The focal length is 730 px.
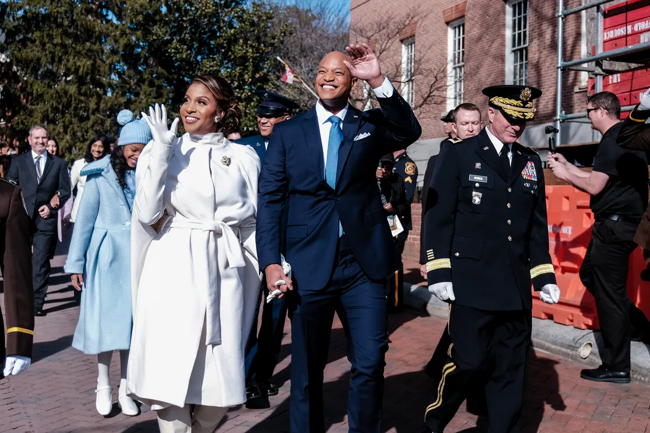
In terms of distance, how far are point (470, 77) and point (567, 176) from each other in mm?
14910

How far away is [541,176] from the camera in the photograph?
423cm

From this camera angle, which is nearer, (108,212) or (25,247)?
(25,247)

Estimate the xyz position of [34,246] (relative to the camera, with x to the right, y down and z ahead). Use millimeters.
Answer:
(-3790, 391, 9555)

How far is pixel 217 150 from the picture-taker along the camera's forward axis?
376cm

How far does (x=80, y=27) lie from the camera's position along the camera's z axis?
1073 inches

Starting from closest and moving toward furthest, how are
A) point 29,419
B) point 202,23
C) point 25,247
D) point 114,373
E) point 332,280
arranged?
1. point 25,247
2. point 332,280
3. point 29,419
4. point 114,373
5. point 202,23

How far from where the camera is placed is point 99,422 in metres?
4.86

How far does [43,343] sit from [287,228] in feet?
15.5

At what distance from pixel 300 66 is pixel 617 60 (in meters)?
16.5

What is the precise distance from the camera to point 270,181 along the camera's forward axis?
12.1 feet

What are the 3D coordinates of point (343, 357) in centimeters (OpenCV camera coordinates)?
(17, 128, 661)

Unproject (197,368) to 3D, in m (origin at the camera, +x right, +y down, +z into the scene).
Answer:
(-0.62, 0.74, 3.55)

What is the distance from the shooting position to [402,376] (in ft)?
19.6

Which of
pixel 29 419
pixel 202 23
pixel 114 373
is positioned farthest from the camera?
pixel 202 23

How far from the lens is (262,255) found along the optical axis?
11.6 feet

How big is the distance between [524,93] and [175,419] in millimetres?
2551

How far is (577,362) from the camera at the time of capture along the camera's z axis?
6.40 meters

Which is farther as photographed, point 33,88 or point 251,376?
point 33,88

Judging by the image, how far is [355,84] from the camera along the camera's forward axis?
3.80 m

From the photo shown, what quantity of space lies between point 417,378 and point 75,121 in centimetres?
2418

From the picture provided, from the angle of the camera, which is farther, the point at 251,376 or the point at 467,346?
the point at 251,376

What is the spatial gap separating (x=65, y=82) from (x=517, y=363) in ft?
88.6
